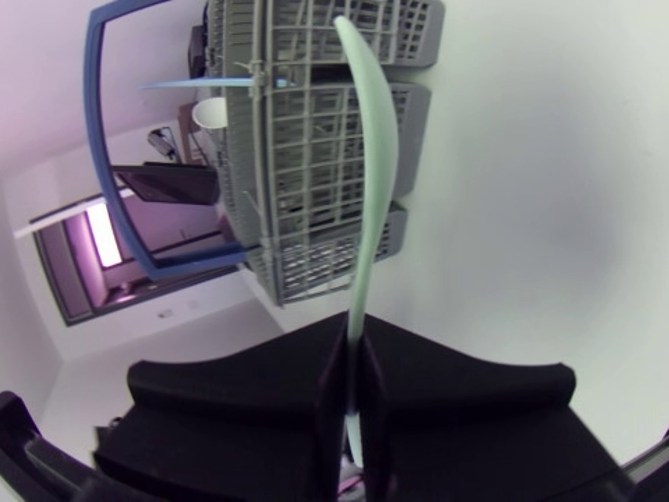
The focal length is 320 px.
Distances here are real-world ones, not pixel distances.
| the spot at pixel [250, 11] ↔ the spot at pixel [514, 311] distance | 10 in. |
| the spot at pixel [541, 69] ↔ the spot at pixel [134, 103] distance | 82 in. |
| the spot at pixel [424, 236] ↔ the spot at pixel [340, 149] distance | 4 in. |
| measured depth of the spot at pixel [514, 311] | 7 in. |
